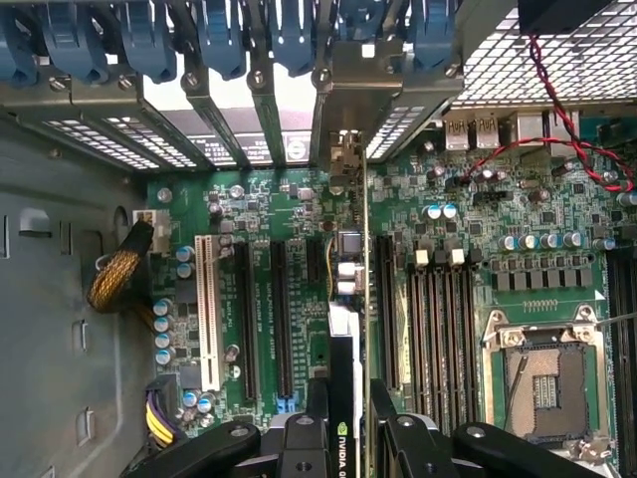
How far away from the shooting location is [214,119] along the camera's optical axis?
14.6cm

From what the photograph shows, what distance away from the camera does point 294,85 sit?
0.13m

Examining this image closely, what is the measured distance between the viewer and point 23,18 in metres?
0.11

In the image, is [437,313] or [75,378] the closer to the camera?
[75,378]

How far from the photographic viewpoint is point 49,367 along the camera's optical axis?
0.15 m

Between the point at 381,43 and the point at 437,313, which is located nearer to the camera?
the point at 381,43

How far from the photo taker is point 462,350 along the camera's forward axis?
0.23 metres

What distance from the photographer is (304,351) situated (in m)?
0.23

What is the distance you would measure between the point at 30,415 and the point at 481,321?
22.3 cm

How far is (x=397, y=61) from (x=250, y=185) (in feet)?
0.42

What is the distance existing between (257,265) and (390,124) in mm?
114

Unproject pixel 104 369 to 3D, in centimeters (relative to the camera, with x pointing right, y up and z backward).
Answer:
(-10.1, -6.0, -18.4)

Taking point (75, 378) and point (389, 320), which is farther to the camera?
point (389, 320)

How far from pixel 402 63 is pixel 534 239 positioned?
0.16 meters

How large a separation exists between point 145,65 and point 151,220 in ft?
0.36

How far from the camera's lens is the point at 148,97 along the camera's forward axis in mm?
124

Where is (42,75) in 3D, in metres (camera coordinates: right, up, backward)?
(-0.083, 0.051, -0.117)

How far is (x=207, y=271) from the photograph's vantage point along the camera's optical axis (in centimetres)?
21.7

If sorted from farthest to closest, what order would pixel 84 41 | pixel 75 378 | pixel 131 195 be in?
pixel 131 195
pixel 75 378
pixel 84 41

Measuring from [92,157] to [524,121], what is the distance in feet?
0.72

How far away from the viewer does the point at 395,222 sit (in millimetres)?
234

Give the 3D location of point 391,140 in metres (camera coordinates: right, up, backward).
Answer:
(0.035, 0.049, -0.186)

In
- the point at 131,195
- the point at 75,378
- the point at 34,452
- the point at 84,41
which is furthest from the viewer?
the point at 131,195
